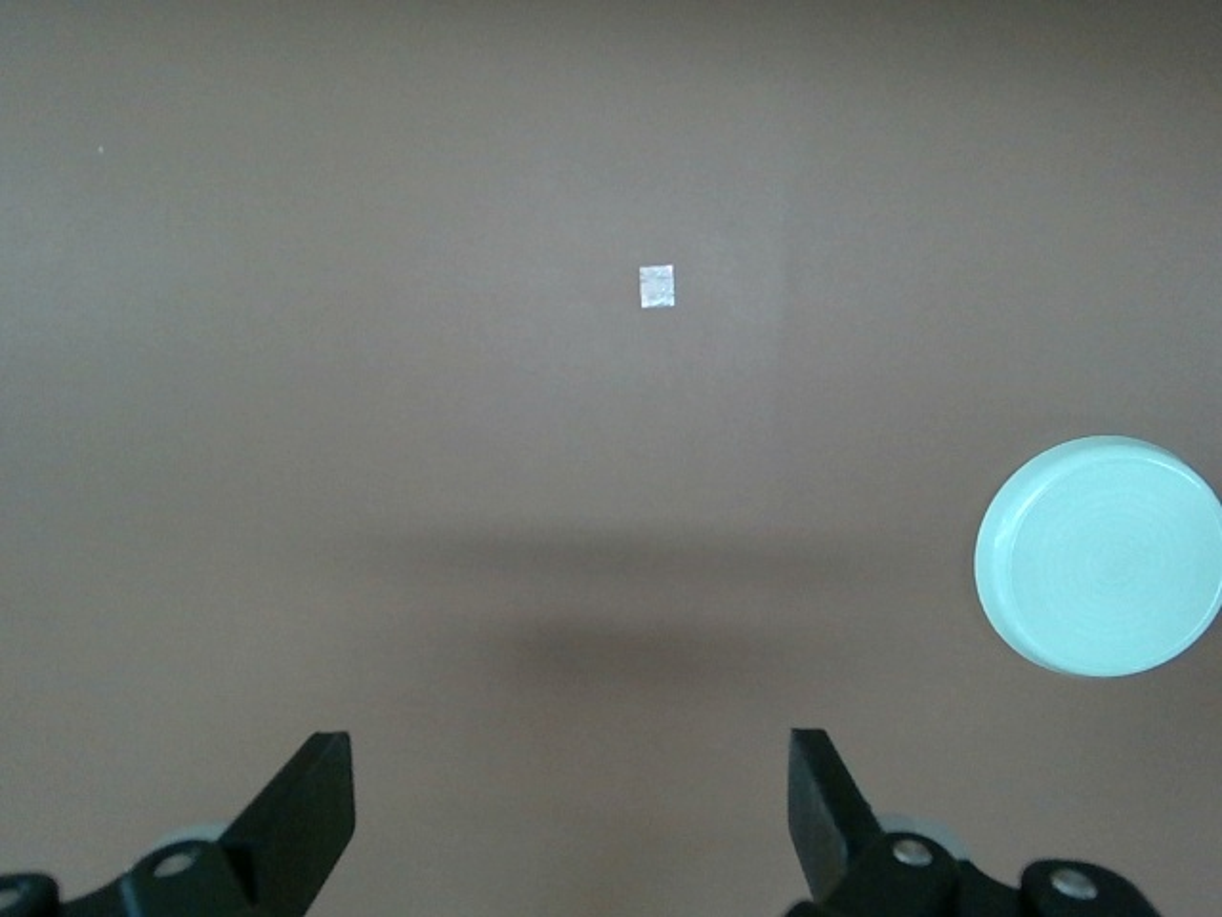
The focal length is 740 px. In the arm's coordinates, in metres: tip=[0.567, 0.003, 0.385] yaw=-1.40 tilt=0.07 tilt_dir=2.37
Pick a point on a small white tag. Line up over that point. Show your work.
Small white tag: at (659, 287)
Where the gripper would land: (631, 484)
Gap right in the picture ~ 0.023 m
Gap up in the picture ~ 0.142 m
Picture right, in the arm's axes = (cos(yaw), sin(yaw)) = (cos(-1.40), sin(-1.40)) = (0.170, -0.985)
Picture up, in the arm's axes = (-sin(yaw), cos(yaw)) = (0.985, 0.170)
Move = gap right * picture right + gap up * picture up = 0.023 * (0.170, -0.985) + 0.142 * (0.985, 0.170) = (0.144, 0.001) m
Goal = tip + move = (0.567, 0.003) + (0.144, 0.001) = (0.711, 0.004) m
Distance to move = sqrt(0.144**2 + 0.001**2) = 0.144 m
Lined up already (within 0.02 m)? 0.144 >= 0.02, so no
